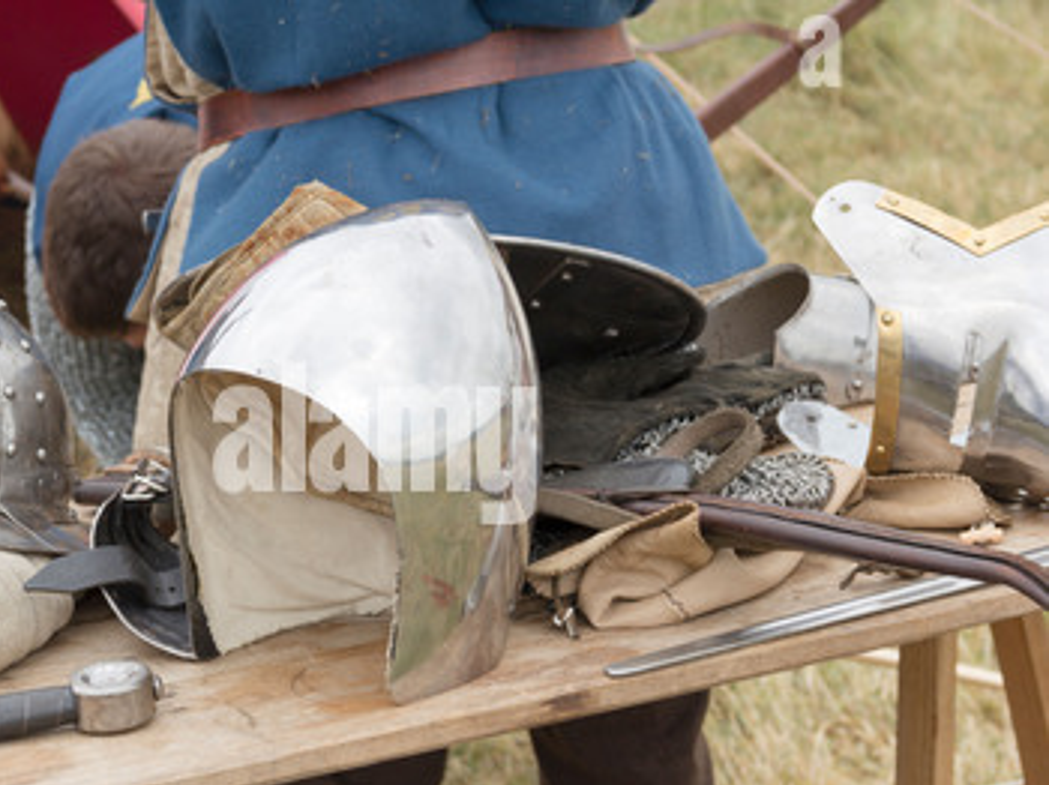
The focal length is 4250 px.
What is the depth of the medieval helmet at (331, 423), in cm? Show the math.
Edges: (406, 203), (403, 703)
True size ≈ 33.7 cm
Size in the image = √((406 − 403)² + (703 − 203)²) = 500 px
Distance from the camera = focal length × true size ÷ size in the image = 4250 × 33.7 ÷ 500 = 286.4 cm
